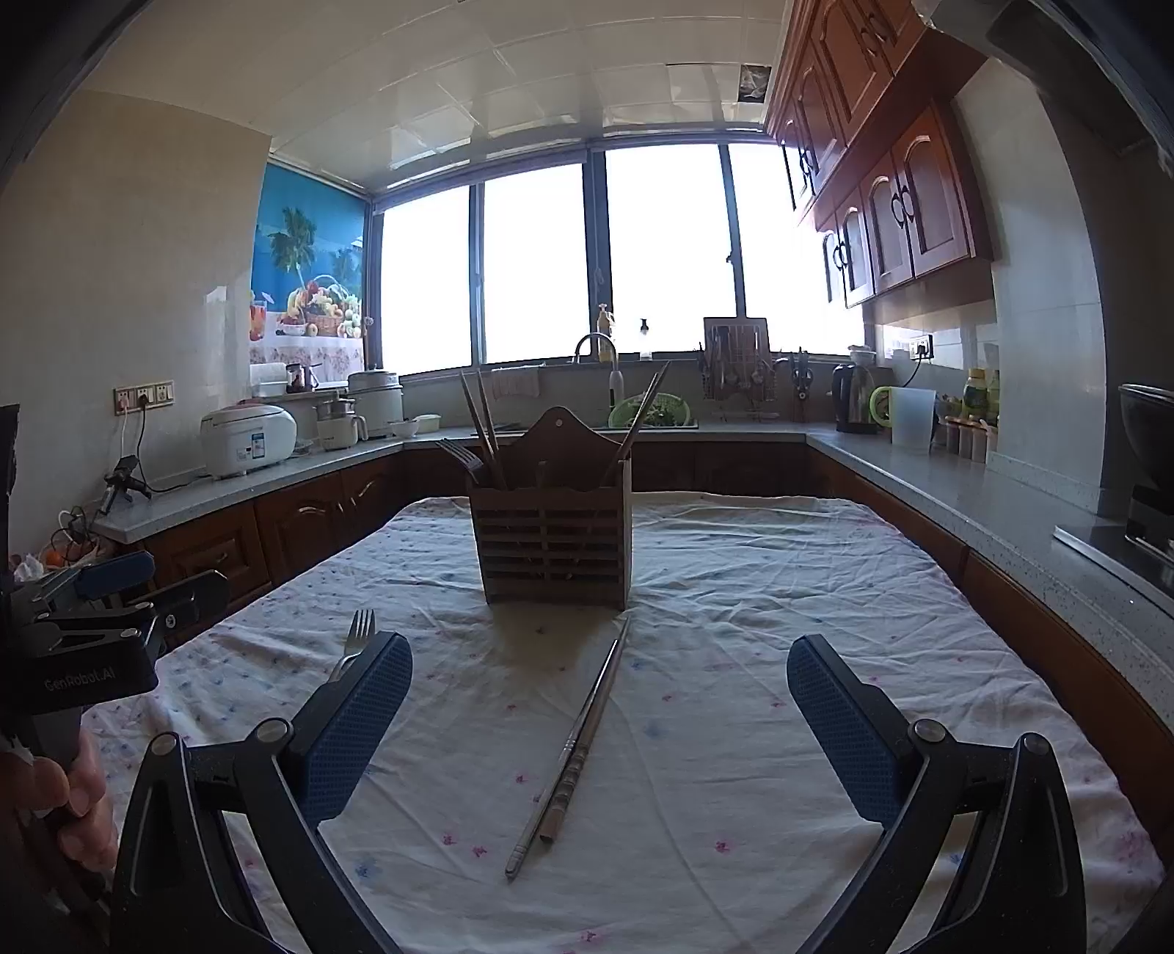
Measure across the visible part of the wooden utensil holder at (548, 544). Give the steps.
True size ≈ 15.0 cm
Edges: (478, 554), (631, 534)
Size in the image = √((631 - 478)² + (554 - 534)²) = 154 px
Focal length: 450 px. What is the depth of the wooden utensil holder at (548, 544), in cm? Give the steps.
Depth = focal length × true size / size in the image = 450 × 15.0 / 154 = 43.8 cm
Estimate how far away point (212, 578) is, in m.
0.14
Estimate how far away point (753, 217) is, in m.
1.78
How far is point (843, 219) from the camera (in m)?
1.28
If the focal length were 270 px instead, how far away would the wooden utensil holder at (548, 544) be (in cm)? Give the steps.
Depth = focal length × true size / size in the image = 270 × 15.0 / 154 = 26.3 cm
